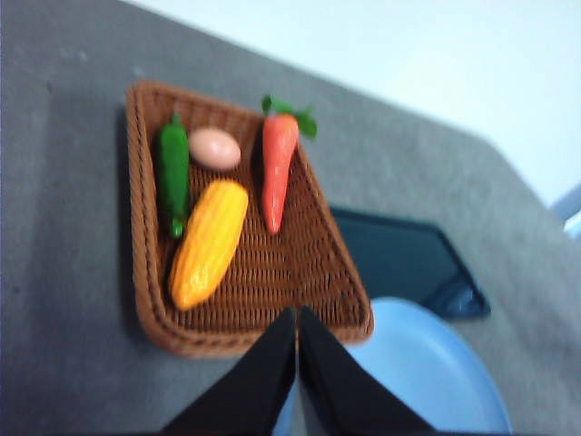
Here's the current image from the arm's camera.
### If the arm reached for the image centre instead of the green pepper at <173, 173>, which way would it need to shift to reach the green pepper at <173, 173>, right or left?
Left

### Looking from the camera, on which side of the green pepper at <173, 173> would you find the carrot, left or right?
Right

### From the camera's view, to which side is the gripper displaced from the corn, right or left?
Right

